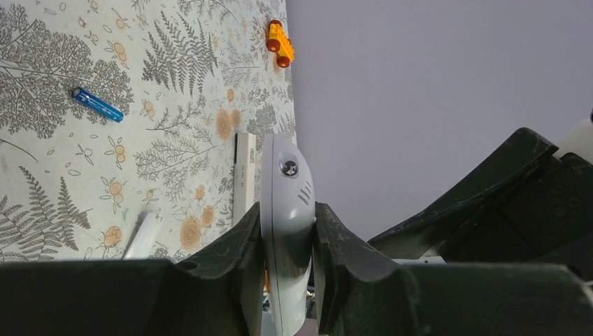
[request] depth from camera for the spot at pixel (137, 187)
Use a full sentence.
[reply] The picture puts the spot at pixel (137, 187) at a depth of 30.3 centimeters.
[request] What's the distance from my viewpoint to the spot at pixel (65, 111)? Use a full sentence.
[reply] The distance between the lens and the spot at pixel (65, 111) is 23.5 centimeters.
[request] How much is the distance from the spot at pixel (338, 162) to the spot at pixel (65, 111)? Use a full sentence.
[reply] The spot at pixel (65, 111) lies at a distance from the spot at pixel (338, 162) of about 66.7 centimeters.
